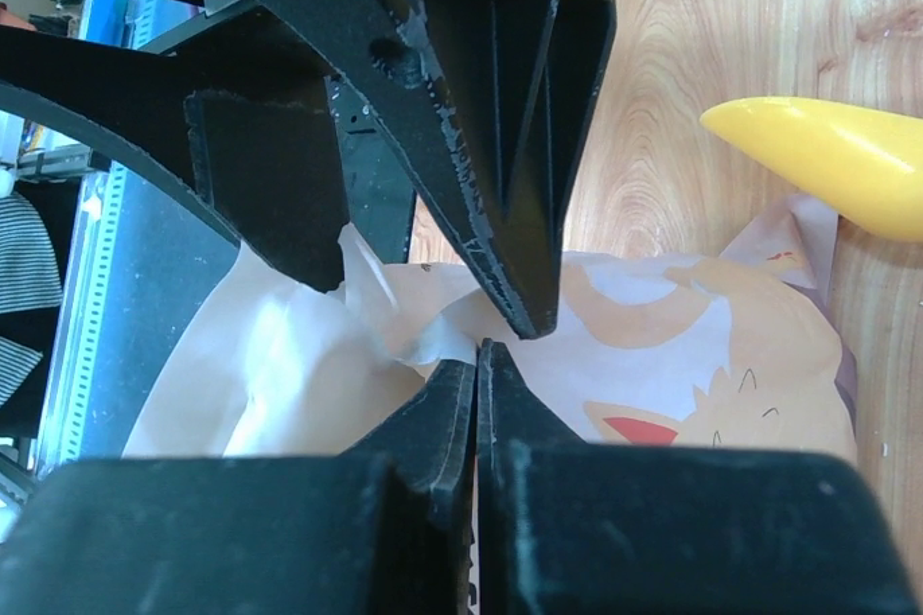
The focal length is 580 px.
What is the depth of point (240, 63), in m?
0.156
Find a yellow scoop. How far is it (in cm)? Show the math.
Pixel: (911, 174)
Endpoints: (867, 229), (882, 112)
Span in the image = √((882 − 867)² + (229 − 112)²) = 118 px
Actual span ≈ 4.6 cm
Distance = focal length × actual span / span in the image = 580 × 4.6 / 118 = 22.6 cm
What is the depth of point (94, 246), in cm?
72.0
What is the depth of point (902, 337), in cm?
25.4
